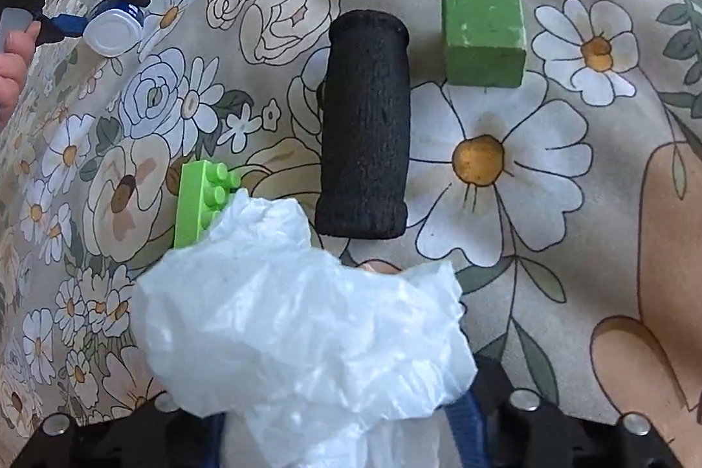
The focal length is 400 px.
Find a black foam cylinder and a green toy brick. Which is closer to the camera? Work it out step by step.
Black foam cylinder: pixel (362, 122), depth: about 13.0 cm
Green toy brick: pixel (204, 202), depth: about 16.5 cm
Compare the depths: 13.0 < 16.5
Closer: black foam cylinder
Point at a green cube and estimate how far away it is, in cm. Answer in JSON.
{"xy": [481, 34], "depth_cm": 11.7}
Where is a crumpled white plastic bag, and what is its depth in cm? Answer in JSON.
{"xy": [311, 375], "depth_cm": 7.6}
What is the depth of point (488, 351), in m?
0.122
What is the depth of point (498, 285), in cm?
12.8
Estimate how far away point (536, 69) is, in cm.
13.3
